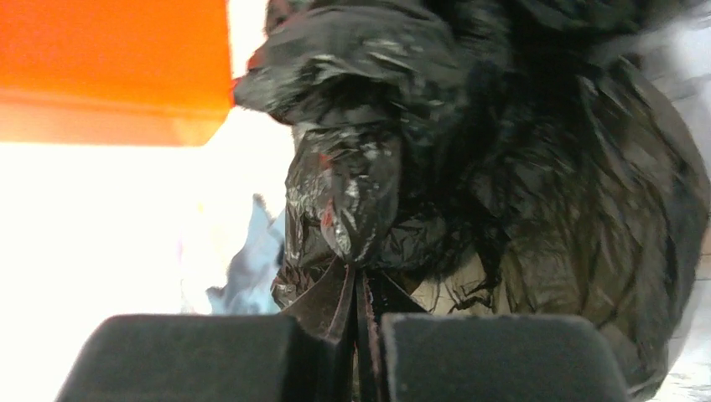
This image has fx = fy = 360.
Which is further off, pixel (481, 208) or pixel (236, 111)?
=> pixel (236, 111)
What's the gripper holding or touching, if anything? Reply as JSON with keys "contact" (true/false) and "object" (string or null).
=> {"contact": true, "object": "black plastic bag"}
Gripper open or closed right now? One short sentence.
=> The gripper looks closed, or nearly so, with thin plastic pinched between its fingers.
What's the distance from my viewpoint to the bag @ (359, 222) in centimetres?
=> 11.3
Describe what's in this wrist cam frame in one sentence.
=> A crumpled, shiny black plastic bag fills much of the view in front of two dark gripper fingers, with a blurry orange object at top left and a bluish item on a bright white background.
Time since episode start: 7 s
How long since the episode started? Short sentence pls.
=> It's been 7 seconds since the episode started.
